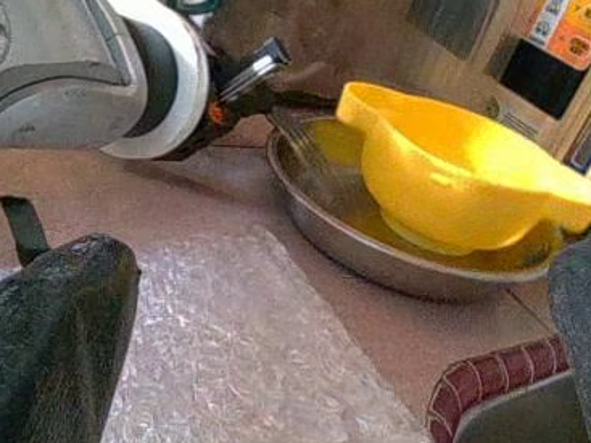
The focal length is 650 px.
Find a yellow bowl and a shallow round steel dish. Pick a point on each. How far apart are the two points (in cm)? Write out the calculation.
Yellow bowl: at (458, 182), depth ≈ 30.0 cm
Shallow round steel dish: at (350, 234), depth ≈ 28.2 cm
Gap in the image plane ≈ 5.7 cm
Depth gap = 30.0 - 28.2 = 1.8 cm
Distance = sqrt(gap in the image plane^2 + depth gap^2) = sqrt(5.7^2 + 1.8^2) = 6.0 cm
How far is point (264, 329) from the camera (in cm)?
23.6
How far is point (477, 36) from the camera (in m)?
0.43
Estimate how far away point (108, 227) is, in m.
0.28
